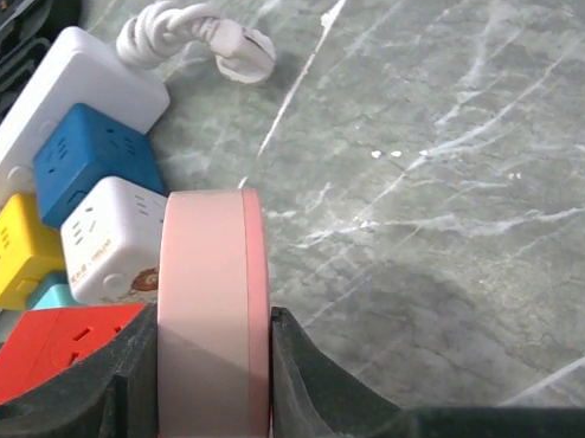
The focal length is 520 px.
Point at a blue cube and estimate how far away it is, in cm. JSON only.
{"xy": [95, 148], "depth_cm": 30.5}
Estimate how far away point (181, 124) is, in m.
0.353
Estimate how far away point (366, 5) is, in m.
0.273
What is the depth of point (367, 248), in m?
0.248
